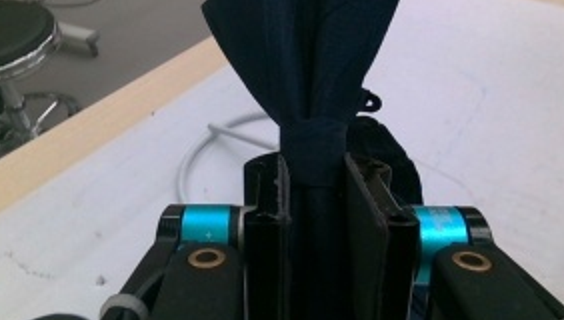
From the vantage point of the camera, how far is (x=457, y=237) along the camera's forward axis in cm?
8.1

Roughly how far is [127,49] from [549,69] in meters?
1.57

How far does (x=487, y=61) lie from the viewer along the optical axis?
40.0 centimetres

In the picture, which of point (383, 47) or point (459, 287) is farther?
point (383, 47)

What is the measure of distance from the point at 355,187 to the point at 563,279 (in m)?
0.21

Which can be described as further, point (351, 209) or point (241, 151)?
point (241, 151)

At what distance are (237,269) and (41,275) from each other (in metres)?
0.22

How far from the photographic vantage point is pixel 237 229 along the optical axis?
0.275 feet

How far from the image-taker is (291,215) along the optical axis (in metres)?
0.09

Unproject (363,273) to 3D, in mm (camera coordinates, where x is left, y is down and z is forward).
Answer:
(-15, 21, 81)

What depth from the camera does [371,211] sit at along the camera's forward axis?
80 mm

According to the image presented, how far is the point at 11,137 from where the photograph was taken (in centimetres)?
108.8

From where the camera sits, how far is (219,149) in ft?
1.02

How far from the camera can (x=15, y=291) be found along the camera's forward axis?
0.23 meters

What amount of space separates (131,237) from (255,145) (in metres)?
0.11

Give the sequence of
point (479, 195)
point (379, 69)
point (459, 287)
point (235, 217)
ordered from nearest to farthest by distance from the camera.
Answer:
1. point (459, 287)
2. point (235, 217)
3. point (479, 195)
4. point (379, 69)

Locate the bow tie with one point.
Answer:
(307, 29)

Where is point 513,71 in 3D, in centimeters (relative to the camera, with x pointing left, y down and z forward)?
(-20.4, -7.9, 38.9)
